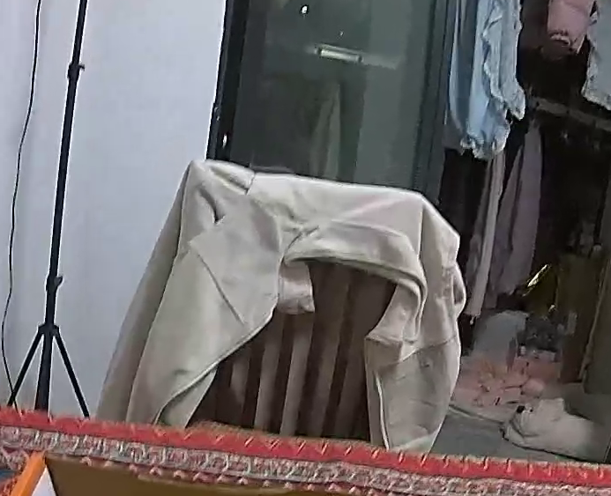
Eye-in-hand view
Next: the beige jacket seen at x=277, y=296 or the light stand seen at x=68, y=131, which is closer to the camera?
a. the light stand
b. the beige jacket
b. the beige jacket
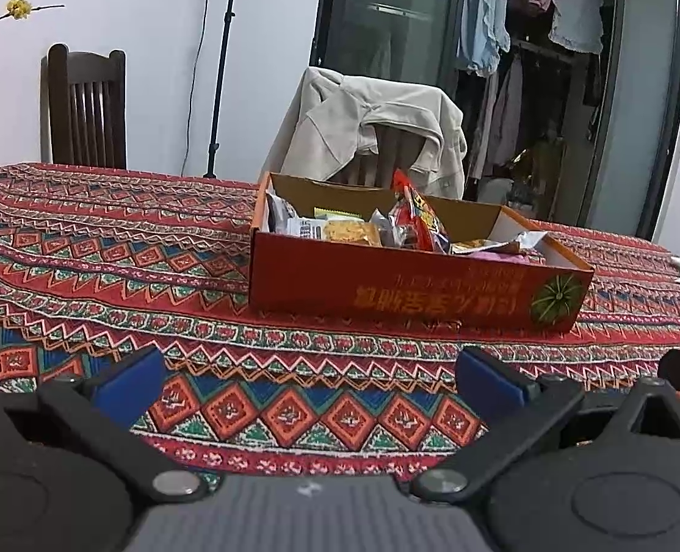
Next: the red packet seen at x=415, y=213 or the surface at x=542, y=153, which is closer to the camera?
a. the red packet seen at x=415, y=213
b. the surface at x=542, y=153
a. the red packet seen at x=415, y=213
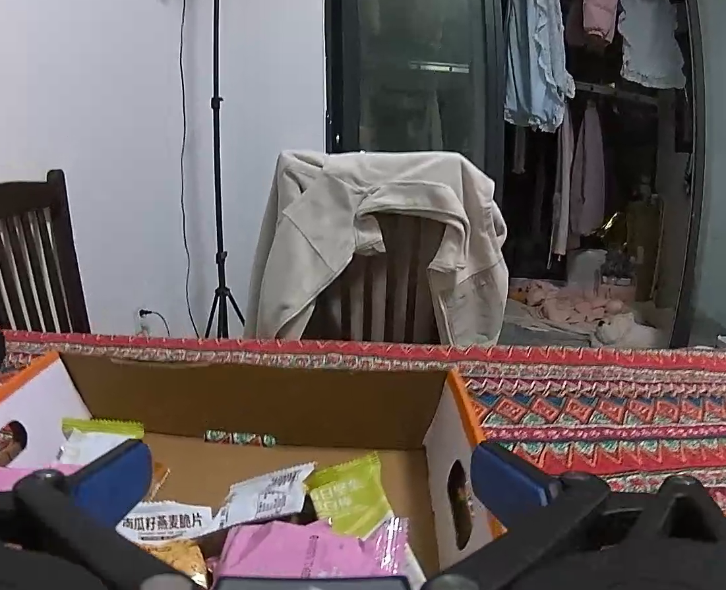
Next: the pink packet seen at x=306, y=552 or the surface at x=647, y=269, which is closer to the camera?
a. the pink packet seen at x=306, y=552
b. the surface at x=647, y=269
a. the pink packet seen at x=306, y=552
